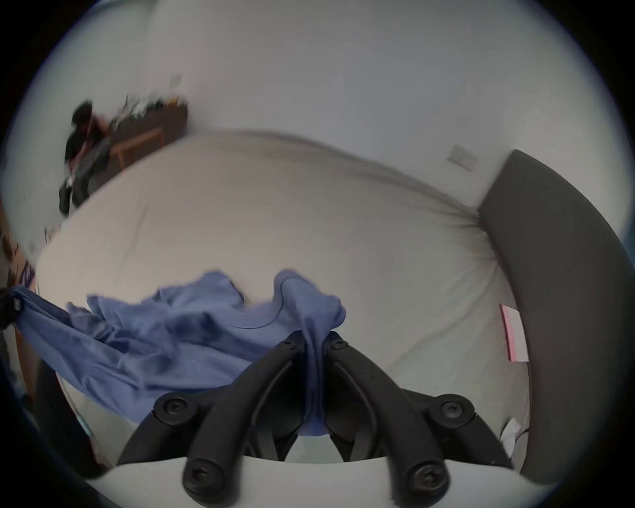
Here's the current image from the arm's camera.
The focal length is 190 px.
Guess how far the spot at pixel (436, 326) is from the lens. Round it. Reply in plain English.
I'd say 35 cm.

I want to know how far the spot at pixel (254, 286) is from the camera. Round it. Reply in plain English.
Estimated at 36 cm.

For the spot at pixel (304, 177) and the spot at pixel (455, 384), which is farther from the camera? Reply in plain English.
The farther one is the spot at pixel (304, 177).

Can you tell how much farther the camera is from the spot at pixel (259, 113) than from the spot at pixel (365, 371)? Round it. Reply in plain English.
Estimated 88 cm.

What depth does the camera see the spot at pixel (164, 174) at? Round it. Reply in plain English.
Looks like 59 cm.

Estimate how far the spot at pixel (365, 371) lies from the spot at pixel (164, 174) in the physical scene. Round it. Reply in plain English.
roughly 96 cm

